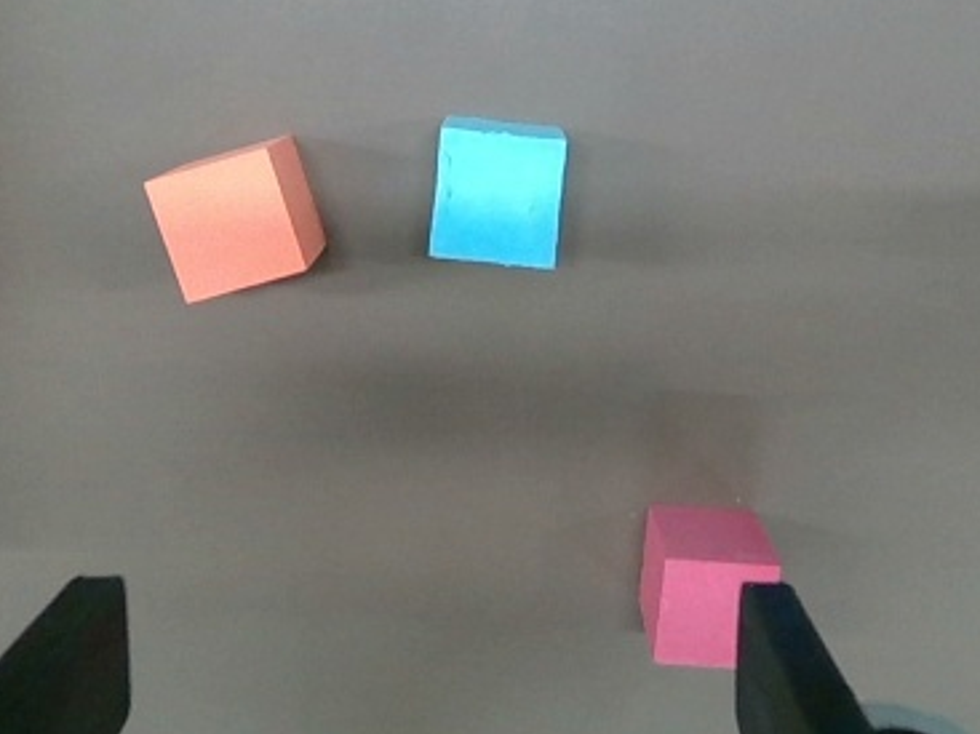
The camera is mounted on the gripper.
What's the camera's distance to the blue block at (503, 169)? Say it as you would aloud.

nineteen inches

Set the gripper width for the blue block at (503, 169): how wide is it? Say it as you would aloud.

two inches

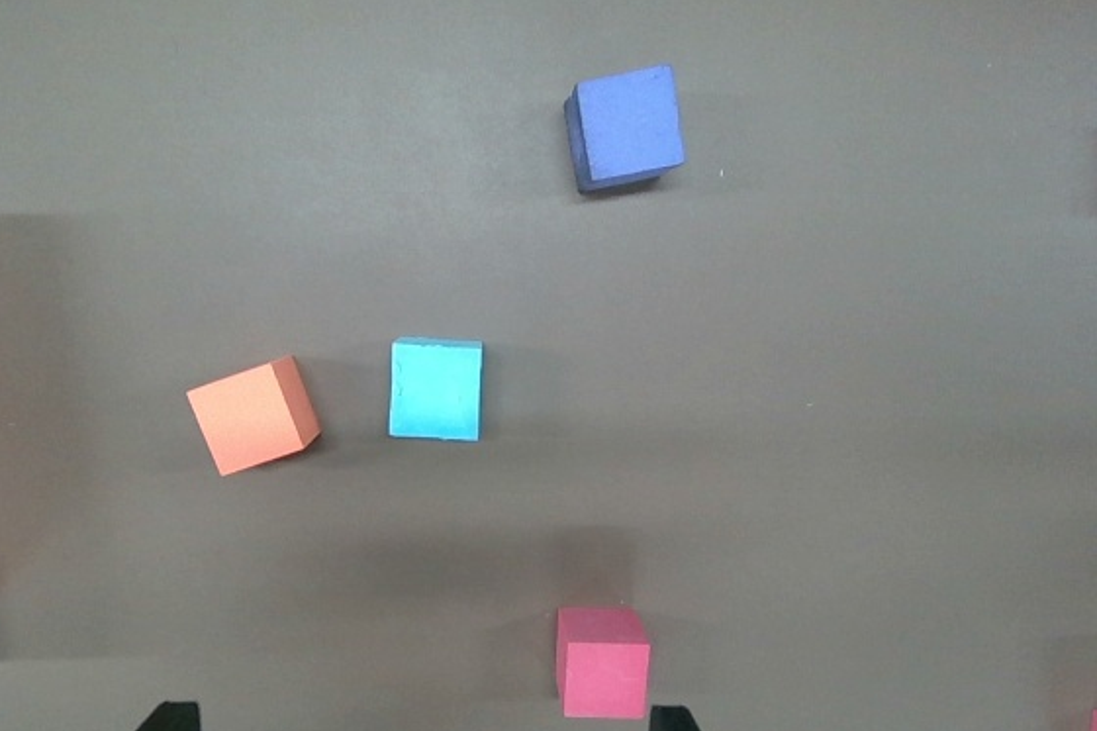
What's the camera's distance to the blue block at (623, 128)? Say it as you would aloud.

eighteen inches

